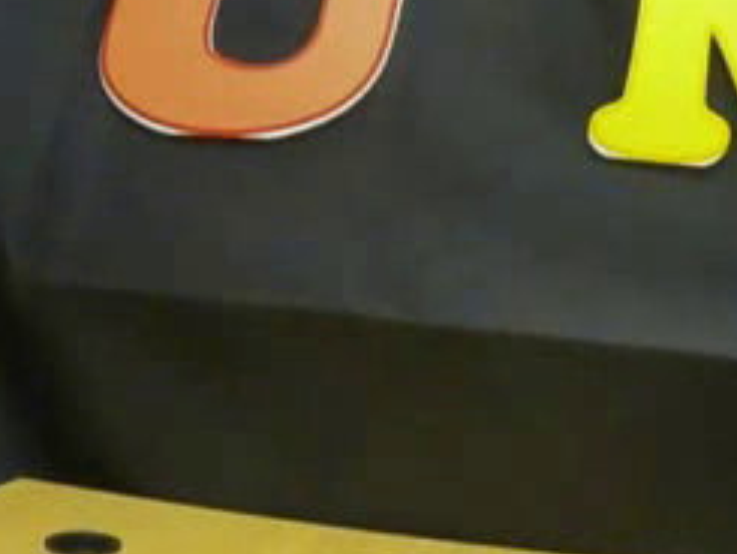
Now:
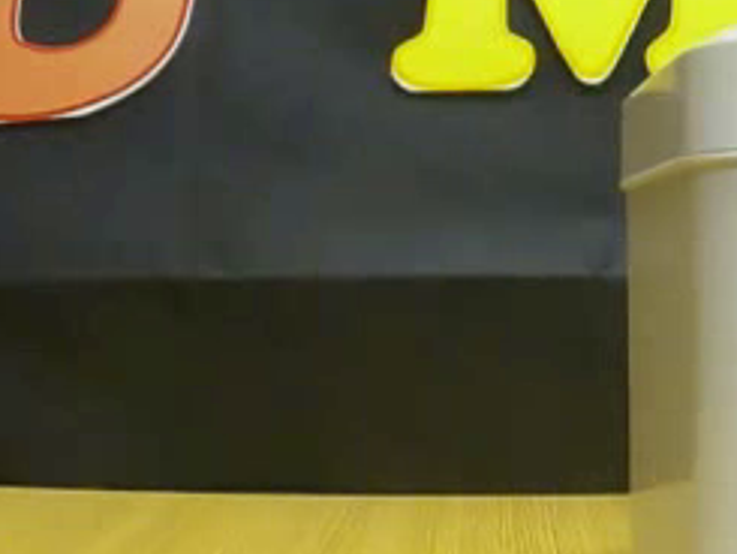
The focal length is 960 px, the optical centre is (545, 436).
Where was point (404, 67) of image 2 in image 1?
[601, 131]
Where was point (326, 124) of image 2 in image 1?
[518, 179]
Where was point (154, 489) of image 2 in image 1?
[302, 517]
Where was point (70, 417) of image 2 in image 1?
[226, 437]
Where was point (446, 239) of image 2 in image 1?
[627, 305]
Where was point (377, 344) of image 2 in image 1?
[548, 401]
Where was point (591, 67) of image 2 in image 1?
out of view
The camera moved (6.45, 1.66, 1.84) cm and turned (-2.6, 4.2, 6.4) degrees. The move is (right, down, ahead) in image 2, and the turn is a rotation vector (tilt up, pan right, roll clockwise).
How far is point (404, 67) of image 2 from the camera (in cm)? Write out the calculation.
Same point in image 1: (601, 131)
Lens distortion: too large to triangulate
Depth by eye ≈ 64.6 cm
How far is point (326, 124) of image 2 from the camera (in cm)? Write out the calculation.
Same point in image 1: (518, 179)
Lens distortion: too large to triangulate
Depth by eye ≈ 64.6 cm
